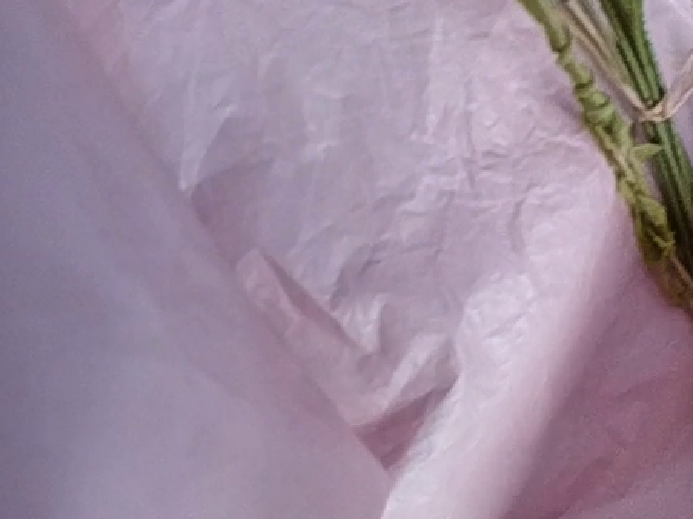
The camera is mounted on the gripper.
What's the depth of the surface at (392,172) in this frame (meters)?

It's about 0.111 m away.

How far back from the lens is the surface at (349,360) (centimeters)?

Around 11.1 cm.

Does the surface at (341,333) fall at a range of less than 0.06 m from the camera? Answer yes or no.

No

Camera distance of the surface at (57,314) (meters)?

0.078 m or so.

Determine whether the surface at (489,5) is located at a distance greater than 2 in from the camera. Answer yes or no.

Yes

